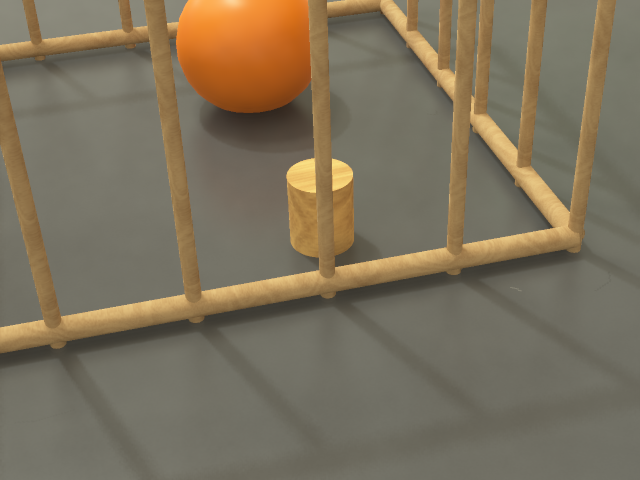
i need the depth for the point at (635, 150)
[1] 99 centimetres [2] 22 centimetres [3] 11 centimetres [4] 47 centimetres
[4]
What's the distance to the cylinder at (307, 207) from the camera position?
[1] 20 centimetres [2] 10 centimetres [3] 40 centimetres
[3]
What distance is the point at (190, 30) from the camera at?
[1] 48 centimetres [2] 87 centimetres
[1]
